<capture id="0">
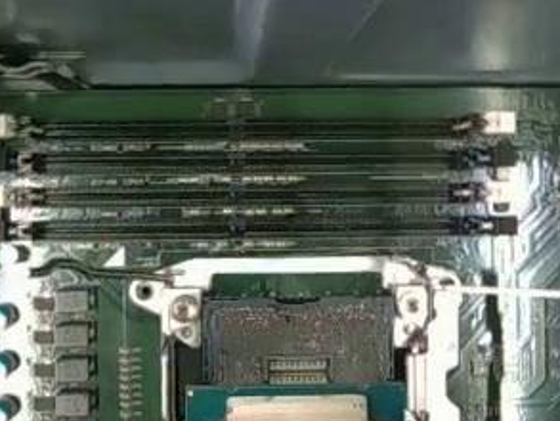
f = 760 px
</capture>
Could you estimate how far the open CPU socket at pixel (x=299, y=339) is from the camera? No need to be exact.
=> 24cm.
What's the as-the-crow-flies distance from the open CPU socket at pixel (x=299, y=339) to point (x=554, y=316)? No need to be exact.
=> 8cm.
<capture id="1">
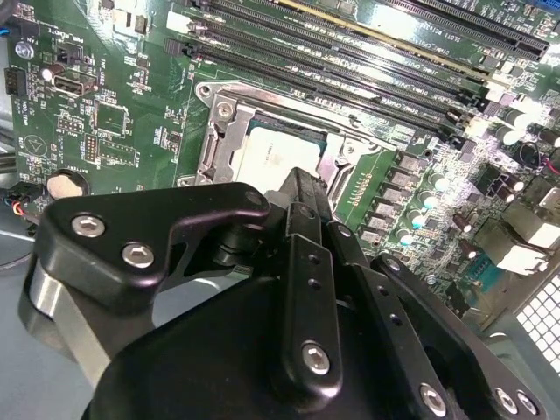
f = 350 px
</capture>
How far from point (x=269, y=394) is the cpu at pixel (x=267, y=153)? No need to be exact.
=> 14cm.
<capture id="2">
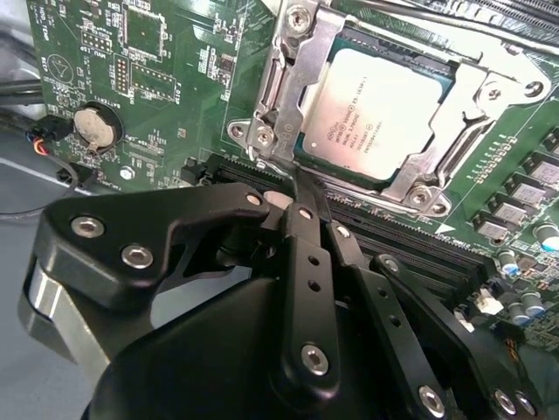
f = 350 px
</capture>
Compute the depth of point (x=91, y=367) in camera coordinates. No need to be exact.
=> 7cm.
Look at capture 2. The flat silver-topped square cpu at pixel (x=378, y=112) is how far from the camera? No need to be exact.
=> 13cm.
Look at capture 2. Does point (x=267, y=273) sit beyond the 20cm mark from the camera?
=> No.
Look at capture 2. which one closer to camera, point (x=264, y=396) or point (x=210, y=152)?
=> Point (x=264, y=396).
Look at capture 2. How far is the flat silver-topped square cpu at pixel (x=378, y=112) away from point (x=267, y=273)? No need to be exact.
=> 7cm.
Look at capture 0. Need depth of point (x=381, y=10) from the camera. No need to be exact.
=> 16cm.
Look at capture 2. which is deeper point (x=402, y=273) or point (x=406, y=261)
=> Point (x=406, y=261).
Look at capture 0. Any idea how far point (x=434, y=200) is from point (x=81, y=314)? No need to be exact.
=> 12cm.
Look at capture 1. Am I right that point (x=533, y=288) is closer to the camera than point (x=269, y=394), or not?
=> No.
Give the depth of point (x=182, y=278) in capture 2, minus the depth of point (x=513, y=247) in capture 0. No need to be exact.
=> -14cm.
